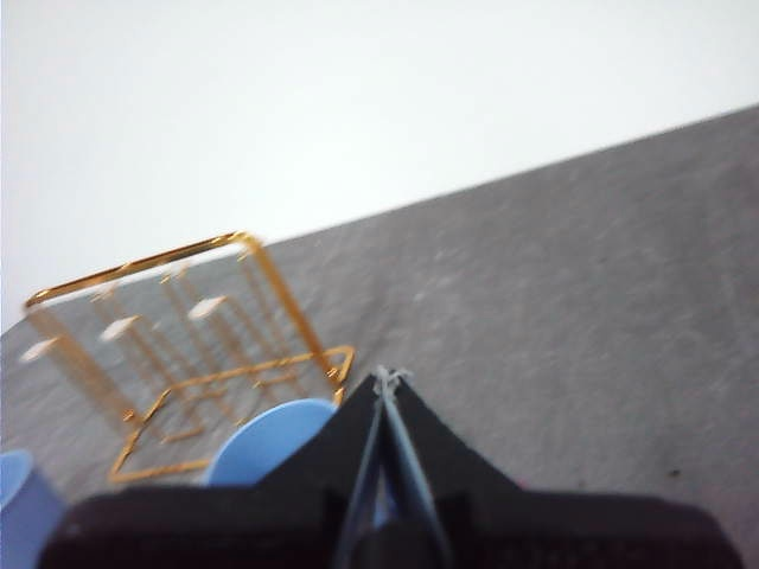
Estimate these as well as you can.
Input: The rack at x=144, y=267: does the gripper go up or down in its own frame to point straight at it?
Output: Down
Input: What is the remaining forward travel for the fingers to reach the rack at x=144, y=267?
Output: About 0.282 metres
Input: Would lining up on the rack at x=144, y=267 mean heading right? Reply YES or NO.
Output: NO
